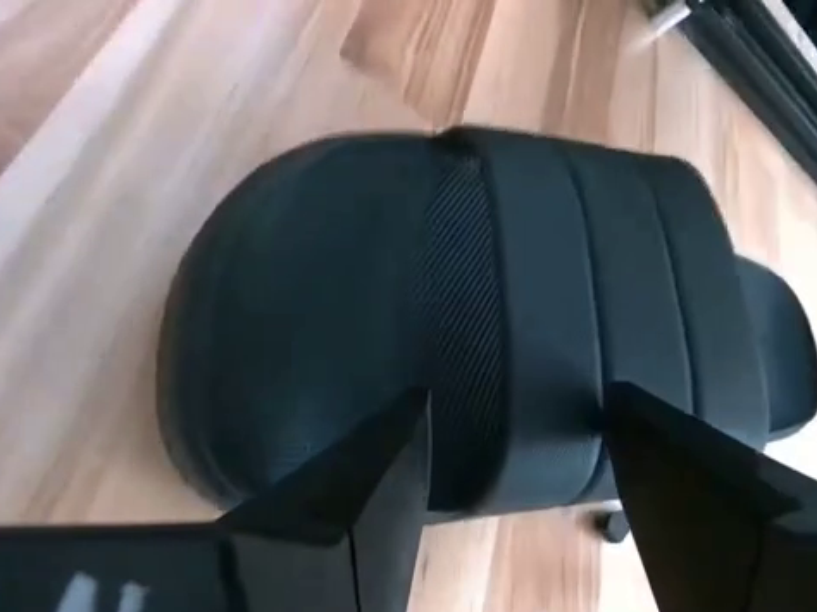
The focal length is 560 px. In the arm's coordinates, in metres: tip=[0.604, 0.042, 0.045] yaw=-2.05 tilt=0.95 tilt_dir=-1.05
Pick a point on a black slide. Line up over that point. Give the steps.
Black slide: at (481, 319)
Spot straight below the gripper: (525, 406)
Error right in the picture ~ -0.014 m
Error up in the picture ~ 0.014 m
Picture right, in the arm's axes = (cos(yaw), sin(yaw)) = (cos(-2.05), sin(-2.05)) = (-0.461, -0.887)
Picture up, in the arm's axes = (-sin(yaw), cos(yaw)) = (0.887, -0.461)
Move = error right * picture right + error up * picture up = -0.014 * (-0.461, -0.887) + 0.014 * (0.887, -0.461) = (0.019, 0.006) m
New position = tip + move = (0.604, 0.042) + (0.019, 0.006) = (0.623, 0.048) m
Distance to move = sqrt(0.019**2 + 0.006**2) = 0.01992 m
Already lined up (within 0.02 m)? 0.01992 < 0.02, so yes
